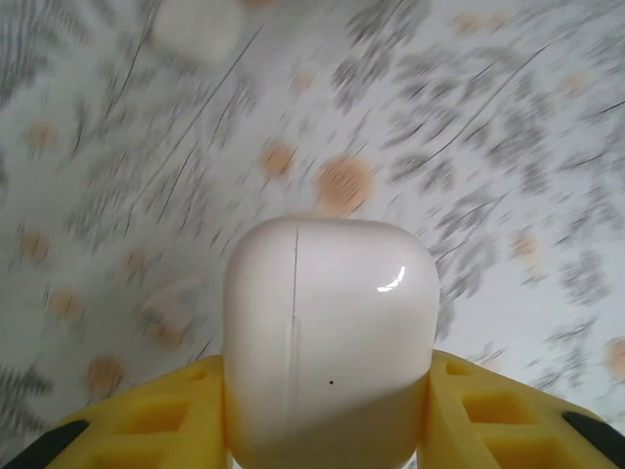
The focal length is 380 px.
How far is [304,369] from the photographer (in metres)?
0.07

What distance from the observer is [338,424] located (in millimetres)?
74

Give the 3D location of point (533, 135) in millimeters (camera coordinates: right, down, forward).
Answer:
(118, -54, 205)

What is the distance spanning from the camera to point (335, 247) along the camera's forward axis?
0.237 ft

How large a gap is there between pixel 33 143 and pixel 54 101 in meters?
0.03

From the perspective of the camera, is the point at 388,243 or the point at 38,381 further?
the point at 38,381

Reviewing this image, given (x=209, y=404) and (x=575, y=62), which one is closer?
(x=209, y=404)

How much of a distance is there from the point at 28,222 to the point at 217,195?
102 mm

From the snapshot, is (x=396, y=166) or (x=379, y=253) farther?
(x=396, y=166)

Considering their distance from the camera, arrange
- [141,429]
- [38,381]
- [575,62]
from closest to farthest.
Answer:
1. [141,429]
2. [38,381]
3. [575,62]

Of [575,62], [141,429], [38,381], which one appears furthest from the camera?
[575,62]

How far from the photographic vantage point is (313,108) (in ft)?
0.69

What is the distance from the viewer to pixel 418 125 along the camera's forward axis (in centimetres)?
20.7

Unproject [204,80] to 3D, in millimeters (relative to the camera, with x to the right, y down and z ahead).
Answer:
(-63, -87, 214)

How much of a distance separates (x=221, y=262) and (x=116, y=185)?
7.2cm

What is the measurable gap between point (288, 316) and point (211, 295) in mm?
133

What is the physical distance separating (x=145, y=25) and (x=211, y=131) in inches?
3.12

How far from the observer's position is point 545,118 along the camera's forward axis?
0.21m

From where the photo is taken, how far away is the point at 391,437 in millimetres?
77

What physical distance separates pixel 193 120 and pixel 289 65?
6.2 centimetres

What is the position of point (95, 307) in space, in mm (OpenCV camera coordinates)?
(-113, 37, 193)

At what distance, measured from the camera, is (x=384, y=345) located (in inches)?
2.84

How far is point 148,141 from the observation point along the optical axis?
20.8cm
